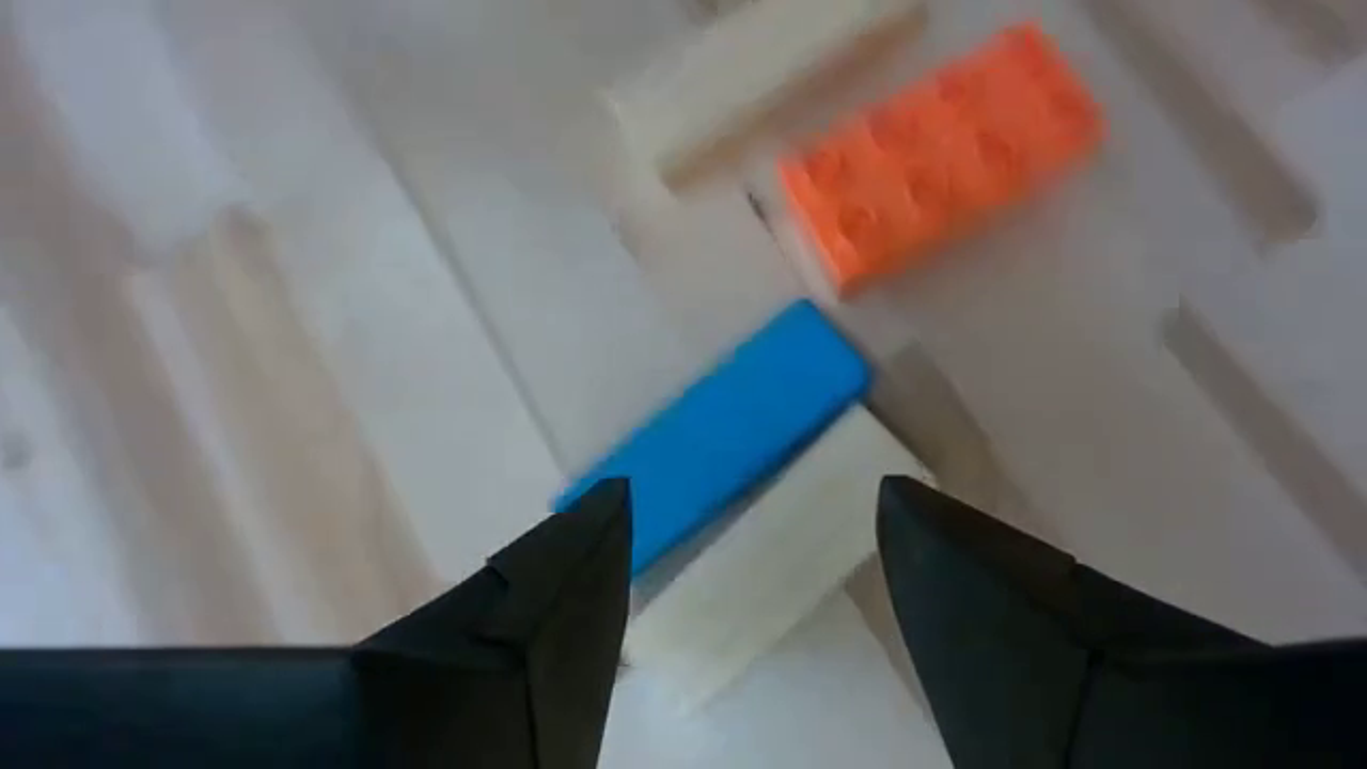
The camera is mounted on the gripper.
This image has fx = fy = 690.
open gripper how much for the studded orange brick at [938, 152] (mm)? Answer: 35 millimetres.
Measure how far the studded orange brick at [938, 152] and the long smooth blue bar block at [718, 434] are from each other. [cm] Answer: 7.8 centimetres.
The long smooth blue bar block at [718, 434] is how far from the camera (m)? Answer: 0.156 metres.
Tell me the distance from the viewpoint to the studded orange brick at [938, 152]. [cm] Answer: 14.9 centimetres.
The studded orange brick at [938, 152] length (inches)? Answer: 2.7 inches.
